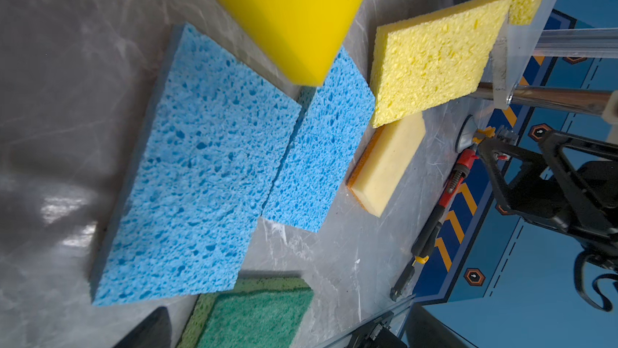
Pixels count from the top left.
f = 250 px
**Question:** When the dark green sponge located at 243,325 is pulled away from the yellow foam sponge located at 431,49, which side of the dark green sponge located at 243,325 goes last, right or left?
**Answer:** right

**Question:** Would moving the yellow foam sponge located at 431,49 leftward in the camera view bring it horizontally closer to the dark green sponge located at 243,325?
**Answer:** yes

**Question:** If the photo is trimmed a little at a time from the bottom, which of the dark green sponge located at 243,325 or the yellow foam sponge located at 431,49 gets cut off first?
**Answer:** the dark green sponge

